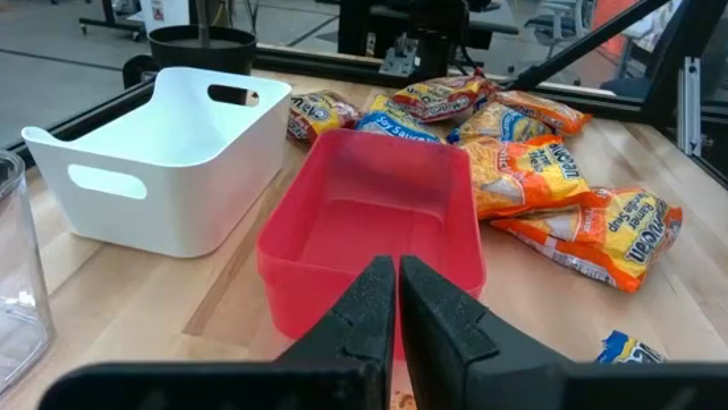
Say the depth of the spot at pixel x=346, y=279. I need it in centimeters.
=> 21.8 cm.
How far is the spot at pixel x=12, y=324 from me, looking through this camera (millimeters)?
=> 239 mm.
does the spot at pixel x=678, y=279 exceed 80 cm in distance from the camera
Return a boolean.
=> False
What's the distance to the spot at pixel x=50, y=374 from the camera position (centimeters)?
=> 22.7 cm.
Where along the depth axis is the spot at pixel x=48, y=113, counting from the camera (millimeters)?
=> 2639 mm.
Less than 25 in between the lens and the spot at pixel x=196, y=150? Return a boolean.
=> True
